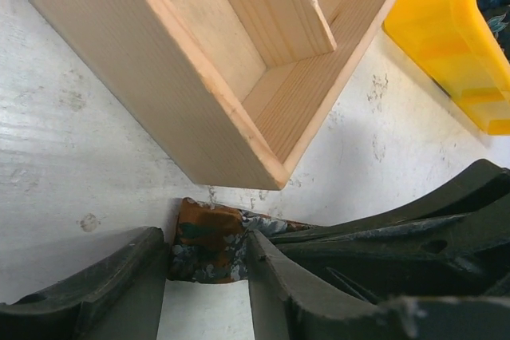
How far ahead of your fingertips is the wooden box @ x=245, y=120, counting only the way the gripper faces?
0.7cm from the fingertips.
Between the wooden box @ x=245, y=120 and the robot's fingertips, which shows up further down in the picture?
The robot's fingertips are further down in the picture.
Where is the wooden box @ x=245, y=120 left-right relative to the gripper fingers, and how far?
About 1.5cm to the right.
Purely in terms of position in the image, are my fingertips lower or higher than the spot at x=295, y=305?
In the image, the fingertips appear higher than the spot at x=295, y=305.
